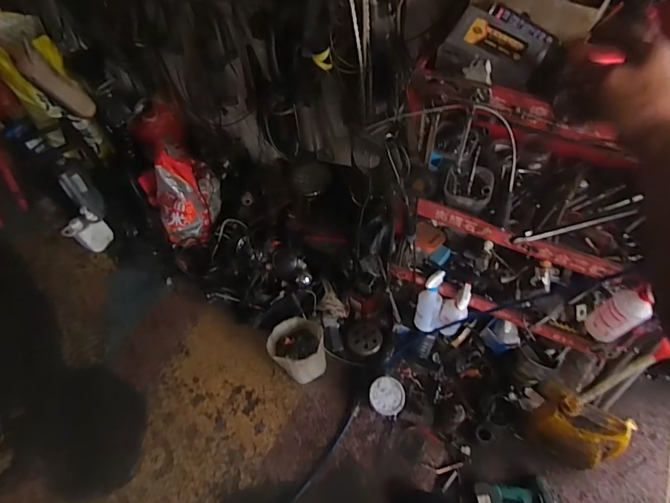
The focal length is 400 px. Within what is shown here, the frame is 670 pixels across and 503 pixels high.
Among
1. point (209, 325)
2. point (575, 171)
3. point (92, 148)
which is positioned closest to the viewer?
point (575, 171)

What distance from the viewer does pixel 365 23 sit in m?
0.825

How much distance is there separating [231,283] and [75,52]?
1274 mm

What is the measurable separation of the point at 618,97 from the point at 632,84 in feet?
0.044

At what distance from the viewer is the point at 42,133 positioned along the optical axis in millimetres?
1988

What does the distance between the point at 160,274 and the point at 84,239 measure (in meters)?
0.429

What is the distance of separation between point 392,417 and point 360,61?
3.661 ft

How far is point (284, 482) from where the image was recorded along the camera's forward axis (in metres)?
1.305

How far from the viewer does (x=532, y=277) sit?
3.752 feet

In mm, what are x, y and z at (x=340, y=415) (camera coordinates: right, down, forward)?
(18, 571, 1397)

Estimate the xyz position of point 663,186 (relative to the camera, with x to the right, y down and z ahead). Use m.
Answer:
(0.285, -0.056, 0.347)

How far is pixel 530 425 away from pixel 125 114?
2.125m

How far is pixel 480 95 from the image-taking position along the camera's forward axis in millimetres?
728

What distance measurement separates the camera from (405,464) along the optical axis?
4.282ft

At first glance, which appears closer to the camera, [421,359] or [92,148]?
[421,359]

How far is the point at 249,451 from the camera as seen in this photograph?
1361 millimetres

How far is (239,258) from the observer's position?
5.167ft

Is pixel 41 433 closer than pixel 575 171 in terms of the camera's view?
No

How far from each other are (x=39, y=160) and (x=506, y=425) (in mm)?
2388

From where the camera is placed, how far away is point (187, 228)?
67.19 inches

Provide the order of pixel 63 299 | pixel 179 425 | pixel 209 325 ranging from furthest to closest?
pixel 63 299 → pixel 209 325 → pixel 179 425

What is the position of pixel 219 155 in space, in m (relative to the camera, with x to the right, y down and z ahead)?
(-0.512, -0.425, 1.776)
